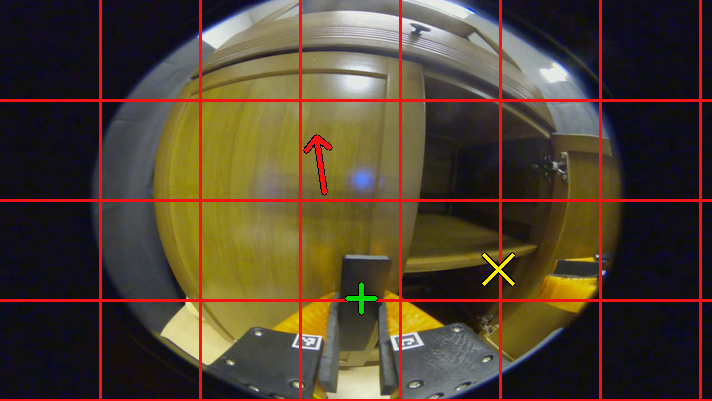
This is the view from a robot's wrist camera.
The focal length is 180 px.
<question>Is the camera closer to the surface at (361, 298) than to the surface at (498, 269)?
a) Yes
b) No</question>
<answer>a)</answer>
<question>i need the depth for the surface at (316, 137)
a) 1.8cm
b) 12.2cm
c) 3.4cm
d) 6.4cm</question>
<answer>b)</answer>
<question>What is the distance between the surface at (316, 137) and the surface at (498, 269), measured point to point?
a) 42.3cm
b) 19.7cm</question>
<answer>a)</answer>
